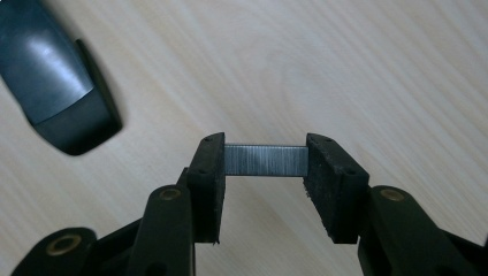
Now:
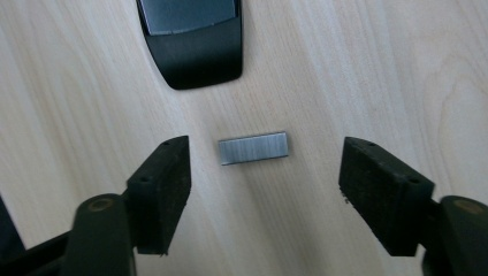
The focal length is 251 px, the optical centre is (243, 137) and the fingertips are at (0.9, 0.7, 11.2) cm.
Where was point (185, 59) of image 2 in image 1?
[71, 131]
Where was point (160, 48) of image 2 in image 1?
[49, 131]
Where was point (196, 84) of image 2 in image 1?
[89, 146]
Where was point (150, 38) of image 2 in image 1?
[37, 127]
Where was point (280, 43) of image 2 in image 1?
[143, 91]
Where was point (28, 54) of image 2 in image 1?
out of view
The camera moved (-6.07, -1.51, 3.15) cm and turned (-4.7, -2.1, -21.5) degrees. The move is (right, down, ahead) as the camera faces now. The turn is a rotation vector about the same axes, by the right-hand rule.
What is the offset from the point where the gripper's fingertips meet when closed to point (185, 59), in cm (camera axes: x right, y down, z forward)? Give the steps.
Same point in image 1: (71, 131)
Lens distortion: small
Corrected for the turn = (71, 131) rotated by (4.7, 2.1, 21.5) degrees = (99, 51)
Parallax in x = 99 - 185 = -86 px
Pixels from centre = 99 - 243 = -144 px
Depth = (focal length × move right - pixels from centre × move ahead) / parallax = (251 × (-6.07) - (-144) × 3.15) / (-86) = (-1523.57 - (-453.6)) / (-86) = -1069.97 / (-86) = 12.4 cm
Right of the camera = (x - centre x) × depth / focal length = (185 - 243) × 12.4 / 251 = -2.9 cm
Down from the camera = (y - centre y) × depth / focal length = (59 - 137) × 12.4 / 251 = -3.9 cm
From the fingertips = (right, down, depth) - fingertips = (-2.9, -3.9, 12.4) - (0.9, 0.7, 11.2) = (-3.8, -4.6, 1.2) cm
If I closed now, would that point be between the fingertips? no
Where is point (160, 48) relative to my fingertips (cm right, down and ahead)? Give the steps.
Same point in image 1: (49, 131)
Lens distortion: small
Corrected for the turn = (49, 131) rotated by (4.7, 2.1, 21.5) degrees = (79, 43)
Parallax in x = 79 - 160 = -81 px
Pixels from centre = 79 - 243 = -164 px
Depth = (focal length × move right - pixels from centre × move ahead) / parallax = (251 × (-6.07) - (-164) × 3.15) / (-81) = (-1523.57 - (-516.6)) / (-81) = -1006.97 / (-81) = 12.4 cm
Right of the camera = (x - centre x) × depth / focal length = (160 - 243) × 12.4 / 251 = -4.1 cm
Down from the camera = (y - centre y) × depth / focal length = (48 - 137) × 12.4 / 251 = -4.4 cm
From the fingertips = (right, down, depth) - fingertips = (-4.1, -4.4, 12.4) - (0.9, 0.7, 11.2) = (-5.0, -5.1, 1.2) cm
If I closed now, would that point be between the fingertips? no
